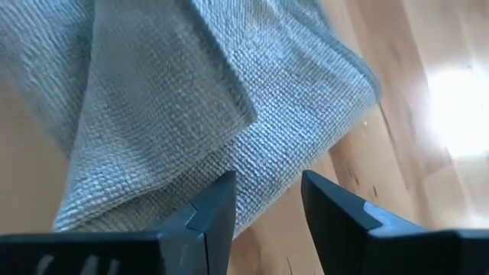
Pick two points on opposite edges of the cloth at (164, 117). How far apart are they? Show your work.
True span ~ 15.1 cm
Opposite edges: (39, 117), (358, 117)
Apparent span = 358 - 39 = 319 px
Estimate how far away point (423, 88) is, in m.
0.165
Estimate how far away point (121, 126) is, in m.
0.102
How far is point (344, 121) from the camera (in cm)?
12.6
